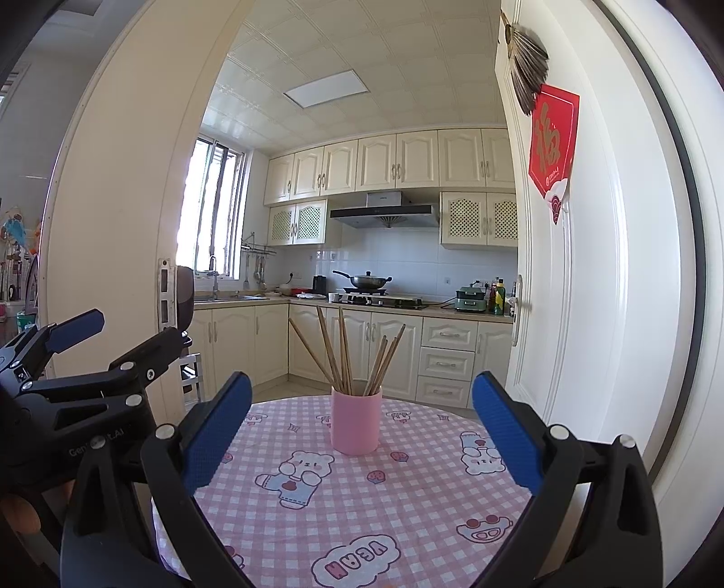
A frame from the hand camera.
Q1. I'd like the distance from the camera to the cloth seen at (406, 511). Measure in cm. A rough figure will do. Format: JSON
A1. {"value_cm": 26}

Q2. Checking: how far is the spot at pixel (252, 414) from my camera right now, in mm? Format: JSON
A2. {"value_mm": 489}

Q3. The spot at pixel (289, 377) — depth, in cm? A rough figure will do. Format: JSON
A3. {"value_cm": 247}

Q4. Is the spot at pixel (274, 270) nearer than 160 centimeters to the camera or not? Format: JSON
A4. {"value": false}

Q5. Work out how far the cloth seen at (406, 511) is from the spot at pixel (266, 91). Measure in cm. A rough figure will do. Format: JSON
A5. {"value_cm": 229}

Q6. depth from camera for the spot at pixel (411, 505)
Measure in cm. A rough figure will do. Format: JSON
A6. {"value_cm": 27}

